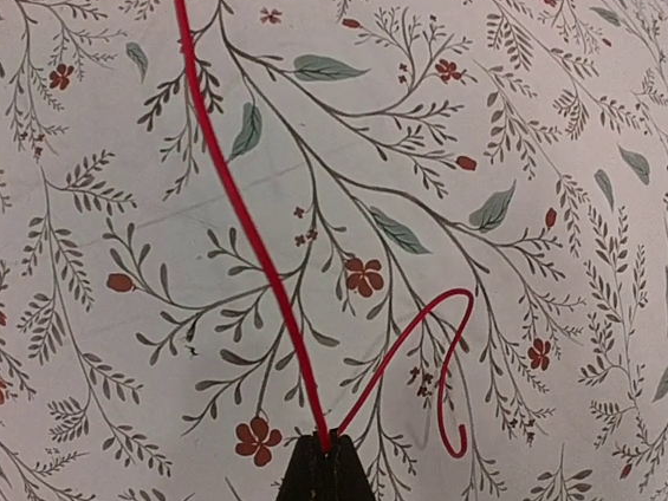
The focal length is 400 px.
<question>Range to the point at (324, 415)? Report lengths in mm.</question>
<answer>144 millimetres</answer>
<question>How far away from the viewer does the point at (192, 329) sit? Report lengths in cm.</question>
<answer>14.1 centimetres</answer>
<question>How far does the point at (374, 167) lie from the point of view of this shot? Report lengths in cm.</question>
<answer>16.1 centimetres</answer>
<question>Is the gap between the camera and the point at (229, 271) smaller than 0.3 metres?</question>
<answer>yes</answer>
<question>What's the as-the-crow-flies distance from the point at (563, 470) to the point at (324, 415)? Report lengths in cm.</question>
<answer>12.8 centimetres</answer>
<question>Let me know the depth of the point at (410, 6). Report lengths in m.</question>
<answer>0.176 metres</answer>
